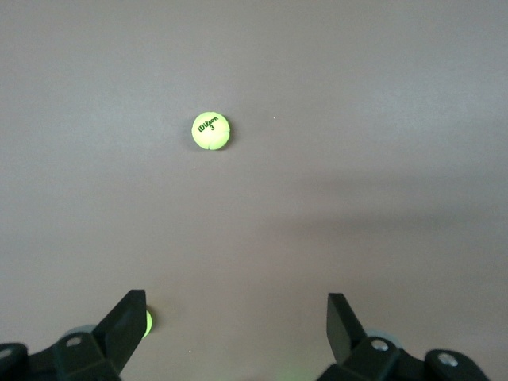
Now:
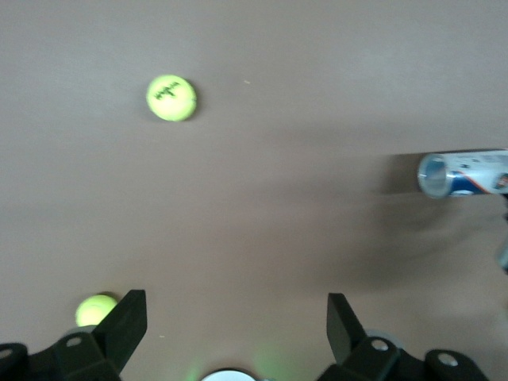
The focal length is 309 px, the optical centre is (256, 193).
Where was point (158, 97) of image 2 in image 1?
[200, 128]
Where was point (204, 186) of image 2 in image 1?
[234, 207]
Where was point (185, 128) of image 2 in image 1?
[220, 157]
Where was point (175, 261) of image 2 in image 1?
[205, 276]
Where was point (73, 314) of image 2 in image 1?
hidden
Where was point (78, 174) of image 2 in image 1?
[128, 194]
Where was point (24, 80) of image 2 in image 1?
[92, 116]
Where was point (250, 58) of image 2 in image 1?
[277, 97]
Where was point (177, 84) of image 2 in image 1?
[216, 119]
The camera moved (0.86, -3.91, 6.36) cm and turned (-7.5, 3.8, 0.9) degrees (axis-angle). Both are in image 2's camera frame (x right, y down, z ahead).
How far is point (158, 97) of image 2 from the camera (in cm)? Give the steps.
Match in image 1: (200, 128)
Lens distortion: small
Corrected for the turn = (200, 128) rotated by (7.5, -3.8, -0.9) degrees = (175, 84)
Shift in x = 175 − 158 = 17 px
Pixels from centre = 175 − 256 = -81 px
Depth = (focal length × move right − pixels from centre × move ahead) / shift = (309 × 0.86 − (-81) × 6.36) / 17 = (265.74 − (-515.16)) / 17 = 780.9 / 17 = 45.9 cm
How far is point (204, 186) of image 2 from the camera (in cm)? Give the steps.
Match in image 1: (234, 207)
Lens distortion: small
Corrected for the turn = (234, 207) rotated by (7.5, -3.8, -0.9) degrees = (213, 167)
Shift in y = 167 − 186 = -19 px
Pixels from centre = 167 − 193 = -26 px
Depth = (focal length × move down − pixels from centre × move ahead) / shift = (309 × (-3.91) − (-26) × 6.36) / (-19) = (-1208.19 − (-165.36)) / (-19) = -1042.83 / (-19) = 54.9 cm
